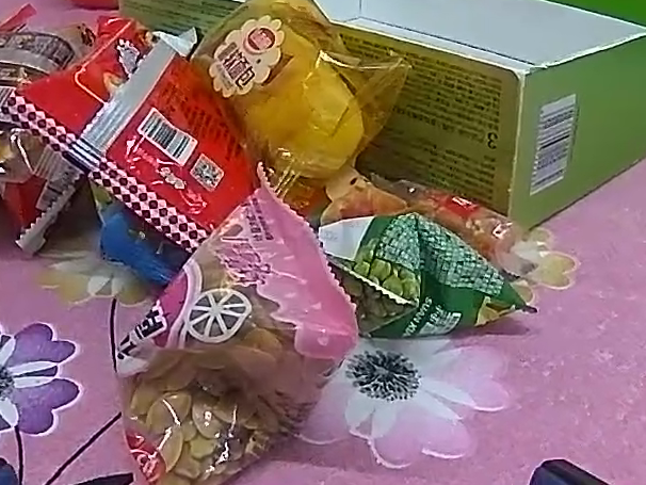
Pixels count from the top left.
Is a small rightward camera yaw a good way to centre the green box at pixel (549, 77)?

yes

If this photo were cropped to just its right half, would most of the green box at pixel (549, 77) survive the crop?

yes

